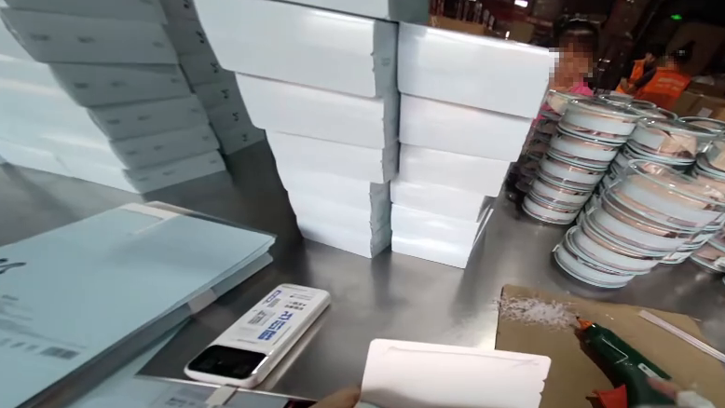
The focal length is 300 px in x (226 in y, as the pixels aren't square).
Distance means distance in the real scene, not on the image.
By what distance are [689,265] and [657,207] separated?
396 millimetres

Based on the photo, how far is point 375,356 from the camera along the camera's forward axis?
0.702 feet

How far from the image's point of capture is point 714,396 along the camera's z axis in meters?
0.198

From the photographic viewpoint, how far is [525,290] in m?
0.409

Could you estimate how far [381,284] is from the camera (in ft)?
1.800

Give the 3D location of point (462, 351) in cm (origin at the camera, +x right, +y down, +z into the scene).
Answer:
(6.7, 14.4, 19.2)

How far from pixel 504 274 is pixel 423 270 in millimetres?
248

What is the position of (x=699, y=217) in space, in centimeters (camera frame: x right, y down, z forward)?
(42.7, 1.2, 26.5)

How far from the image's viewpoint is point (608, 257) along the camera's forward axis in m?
0.372

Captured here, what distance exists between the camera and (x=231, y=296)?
493 mm

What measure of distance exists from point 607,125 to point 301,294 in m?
0.625

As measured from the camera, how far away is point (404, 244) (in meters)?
0.666

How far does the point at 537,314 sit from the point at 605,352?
0.355 feet

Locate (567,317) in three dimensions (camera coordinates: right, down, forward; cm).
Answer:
(28.8, 21.9, 34.2)

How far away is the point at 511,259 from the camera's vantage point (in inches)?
24.88

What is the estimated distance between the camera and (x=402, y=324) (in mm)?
508

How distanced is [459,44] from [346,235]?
366 millimetres
